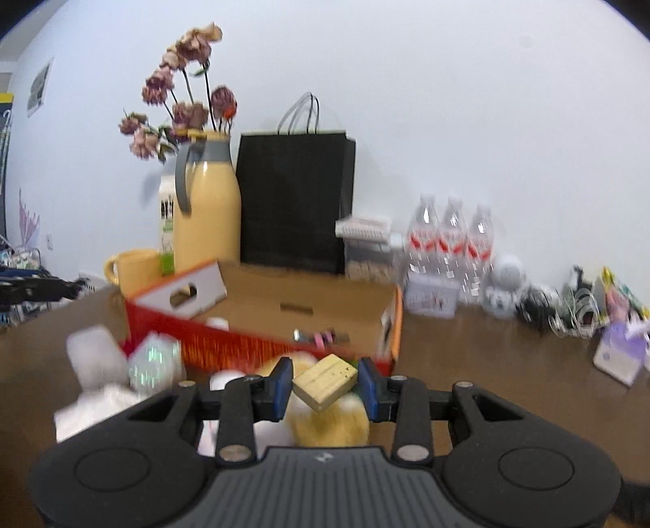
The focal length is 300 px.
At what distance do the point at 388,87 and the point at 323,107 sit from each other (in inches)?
6.22

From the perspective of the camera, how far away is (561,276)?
56.5cm

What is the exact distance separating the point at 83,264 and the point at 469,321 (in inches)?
57.86

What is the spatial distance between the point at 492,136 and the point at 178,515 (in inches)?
28.90

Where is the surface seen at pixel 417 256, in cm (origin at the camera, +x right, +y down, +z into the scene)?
(19.1, -7.6, 60.8)

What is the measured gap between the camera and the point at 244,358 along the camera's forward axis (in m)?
0.290

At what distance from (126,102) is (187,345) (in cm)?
102.9

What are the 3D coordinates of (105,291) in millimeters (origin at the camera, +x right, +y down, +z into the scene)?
(-463, -3, 514)

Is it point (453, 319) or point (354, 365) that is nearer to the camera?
point (354, 365)

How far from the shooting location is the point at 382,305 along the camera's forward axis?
1.549ft

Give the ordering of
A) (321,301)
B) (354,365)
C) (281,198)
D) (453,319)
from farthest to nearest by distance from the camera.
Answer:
(281,198), (453,319), (321,301), (354,365)

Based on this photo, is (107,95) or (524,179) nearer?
(524,179)

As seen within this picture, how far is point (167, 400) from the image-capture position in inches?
3.07

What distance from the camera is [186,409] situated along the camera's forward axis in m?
0.072

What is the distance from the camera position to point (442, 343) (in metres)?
0.441

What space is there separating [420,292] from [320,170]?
301 mm

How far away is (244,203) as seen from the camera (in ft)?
2.051

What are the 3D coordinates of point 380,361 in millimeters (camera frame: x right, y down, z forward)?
(48, 60, 256)

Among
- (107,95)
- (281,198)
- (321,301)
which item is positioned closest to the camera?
(321,301)

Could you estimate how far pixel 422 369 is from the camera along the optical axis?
36.9cm

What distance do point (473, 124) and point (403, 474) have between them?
70.1cm

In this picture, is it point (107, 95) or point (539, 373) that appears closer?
point (539, 373)

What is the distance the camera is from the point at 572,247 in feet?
1.755
